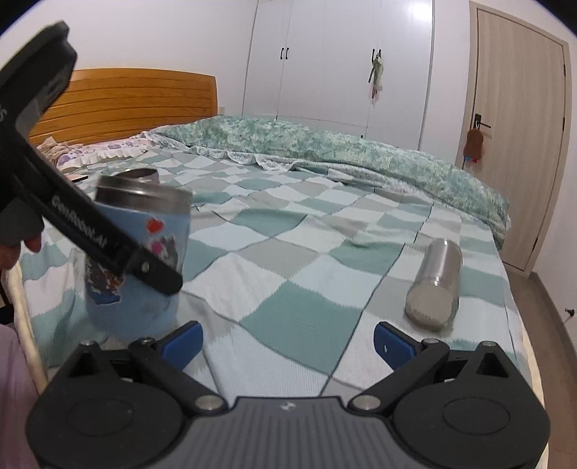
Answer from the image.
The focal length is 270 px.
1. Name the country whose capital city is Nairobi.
Kenya
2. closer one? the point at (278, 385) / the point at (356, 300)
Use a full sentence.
Of the point at (278, 385) and the point at (356, 300), the camera is closer to the point at (278, 385).
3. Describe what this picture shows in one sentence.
A black gripper is beside a blue container with a silvery rim, over a bed with a checked quilt on which a shiny silver vessel stands.
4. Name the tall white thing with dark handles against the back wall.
a wardrobe
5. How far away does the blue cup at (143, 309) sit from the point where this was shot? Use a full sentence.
The blue cup at (143, 309) appears at a camera distance of 146mm.
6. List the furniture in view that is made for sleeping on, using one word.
Bed
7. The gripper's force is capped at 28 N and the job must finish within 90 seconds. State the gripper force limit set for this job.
28 N
